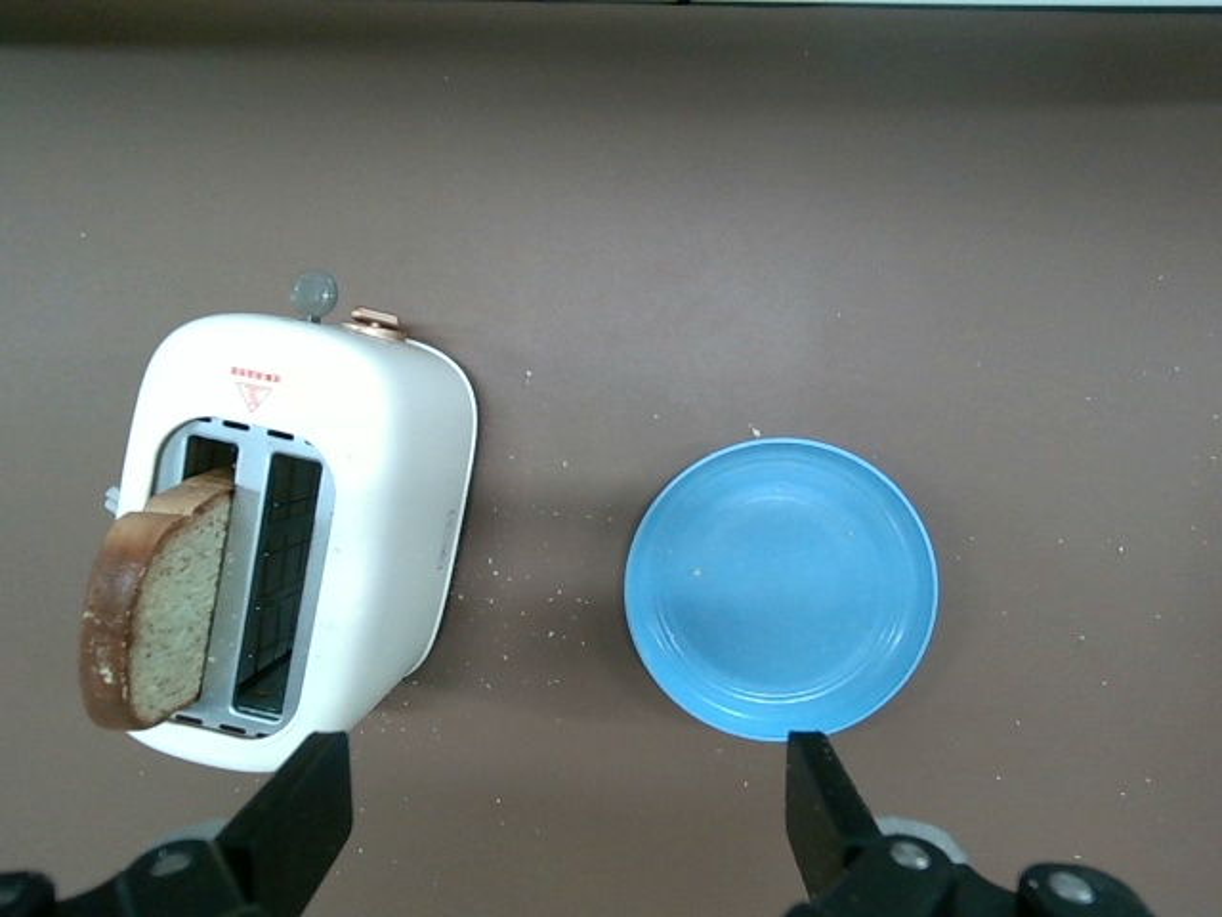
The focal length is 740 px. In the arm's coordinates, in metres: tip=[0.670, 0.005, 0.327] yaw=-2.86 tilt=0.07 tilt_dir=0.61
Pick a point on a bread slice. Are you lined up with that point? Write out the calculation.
Bread slice: pixel (149, 600)
Spot straight below the gripper: (636, 503)
Gap right in the image ~ -0.188 m
Gap up in the image ~ -0.003 m
Image right, in the arm's axes = (cos(yaw), sin(yaw)) = (cos(-2.86), sin(-2.86)) = (-0.961, -0.278)
Image up, in the arm's axes = (-sin(yaw), cos(yaw)) = (0.278, -0.961)
Move = gap right * image right + gap up * image up = -0.188 * (-0.961, -0.278) + (-0.003) * (0.278, -0.961) = (0.180, 0.055) m
Goal = tip + move = (0.670, 0.005) + (0.180, 0.055) = (0.850, 0.060) m
Distance to move = sqrt(0.180**2 + 0.055**2) = 0.188 m
Lined up (within 0.02 m)? 0.188 >= 0.02, so no
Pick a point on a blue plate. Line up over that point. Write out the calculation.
Blue plate: pixel (783, 577)
Spot straight below the gripper: (636, 503)
Gap right in the image ~ 0.096 m
Gap up in the image ~ -0.050 m
Image right, in the arm's axes = (cos(yaw), sin(yaw)) = (cos(-2.86), sin(-2.86)) = (-0.961, -0.278)
Image up, in the arm's axes = (-sin(yaw), cos(yaw)) = (0.278, -0.961)
Move = gap right * image right + gap up * image up = 0.096 * (-0.961, -0.278) + (-0.050) * (0.278, -0.961) = (-0.106, 0.021) m
Goal = tip + move = (0.670, 0.005) + (-0.106, 0.021) = (0.564, 0.026) m
Distance to move = sqrt((-0.106)**2 + 0.021**2) = 0.108 m
Lined up before moving (within 0.02 m)? 0.108 >= 0.02, so no
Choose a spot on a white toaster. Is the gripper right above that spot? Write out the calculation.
White toaster: pixel (340, 428)
Spot straight below the gripper: (636, 503)
Gap right in the image ~ -0.128 m
Gap up in the image ~ 0.063 m
Image right, in the arm's axes = (cos(yaw), sin(yaw)) = (cos(-2.86), sin(-2.86)) = (-0.961, -0.278)
Image up, in the arm's axes = (-sin(yaw), cos(yaw)) = (0.278, -0.961)
Move = gap right * image right + gap up * image up = -0.128 * (-0.961, -0.278) + 0.063 * (0.278, -0.961) = (0.141, -0.025) m
Goal = tip + move = (0.670, 0.005) + (0.141, -0.025) = (0.811, -0.020) m
Distance to move = sqrt(0.141**2 + (-0.025)**2) = 0.143 m
Lined up (within 0.02 m)? 0.143 >= 0.02, so no
